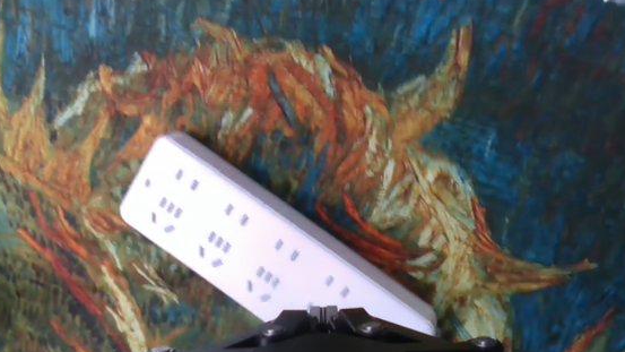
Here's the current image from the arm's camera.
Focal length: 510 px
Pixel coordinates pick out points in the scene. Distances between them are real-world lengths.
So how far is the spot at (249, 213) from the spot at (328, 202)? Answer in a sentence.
The distance separating the spot at (249, 213) and the spot at (328, 202) is roughly 5.6cm.

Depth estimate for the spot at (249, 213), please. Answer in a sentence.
The image puts the spot at (249, 213) at a depth of 34.4cm.

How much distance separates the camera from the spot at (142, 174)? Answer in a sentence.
The estimated depth of the spot at (142, 174) from the camera is 35.7cm.

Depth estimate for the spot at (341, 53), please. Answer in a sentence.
The depth at the spot at (341, 53) is 33.1cm.

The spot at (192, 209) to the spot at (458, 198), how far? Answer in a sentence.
The distance from the spot at (192, 209) to the spot at (458, 198) is 17.9cm.

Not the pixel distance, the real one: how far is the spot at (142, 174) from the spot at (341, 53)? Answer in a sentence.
In the real scene, the spot at (142, 174) and the spot at (341, 53) are separated by 15.9cm, point to point.

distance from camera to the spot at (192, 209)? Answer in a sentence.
The estimated depth of the spot at (192, 209) from the camera is 35.4cm.

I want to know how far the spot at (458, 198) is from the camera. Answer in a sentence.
Relative to the camera, the spot at (458, 198) sits at a depth of 33.2cm.

